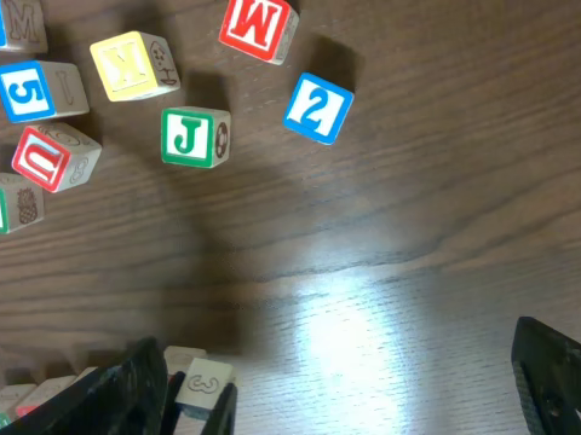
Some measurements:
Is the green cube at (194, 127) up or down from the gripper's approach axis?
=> up
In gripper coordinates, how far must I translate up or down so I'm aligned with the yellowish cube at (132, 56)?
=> up 6.2 cm
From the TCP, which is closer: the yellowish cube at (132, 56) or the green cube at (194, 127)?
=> the green cube
